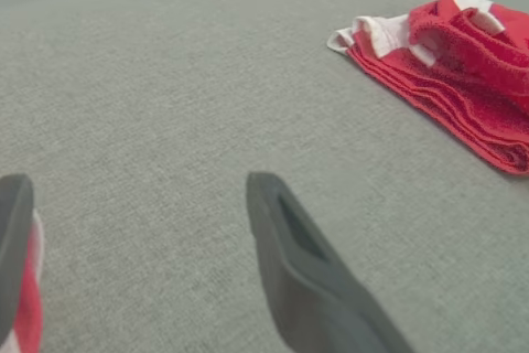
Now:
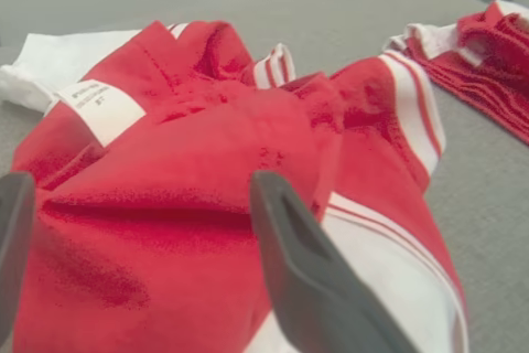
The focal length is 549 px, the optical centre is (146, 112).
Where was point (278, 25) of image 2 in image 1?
[210, 12]
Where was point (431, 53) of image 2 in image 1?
[381, 51]
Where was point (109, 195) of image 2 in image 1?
out of view
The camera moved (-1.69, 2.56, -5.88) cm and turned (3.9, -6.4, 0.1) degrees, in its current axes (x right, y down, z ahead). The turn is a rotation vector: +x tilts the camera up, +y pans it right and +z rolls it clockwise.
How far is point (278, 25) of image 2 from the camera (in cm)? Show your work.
Match in image 1: (210, 12)
Lens distortion: small
Corrected for the turn = (210, 12) rotated by (-3.9, 6.4, -0.1) degrees = (272, 49)
Parallax in y = 49 − 25 = 24 px
Pixels from centre = 49 − 112 = -63 px
Depth = (focal length × move down − pixels from centre × move ahead) / parallax = (549 × 2.56 − (-63) × (-5.88)) / 24 = (1405.44 − 370.44) / 24 = 1035 / 24 = 43.1 cm
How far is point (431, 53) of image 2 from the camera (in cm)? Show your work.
Match in image 1: (381, 51)
Lens distortion: small
Corrected for the turn = (381, 51) rotated by (-3.9, 6.4, -0.1) degrees = (456, 86)
Parallax in y = 86 − 53 = 33 px
Pixels from centre = 86 − 112 = -26 px
Depth = (focal length × move down − pixels from centre × move ahead) / parallax = (549 × 2.56 − (-26) × (-5.88)) / 33 = (1405.44 − 152.88) / 33 = 1252.56 / 33 = 38.0 cm
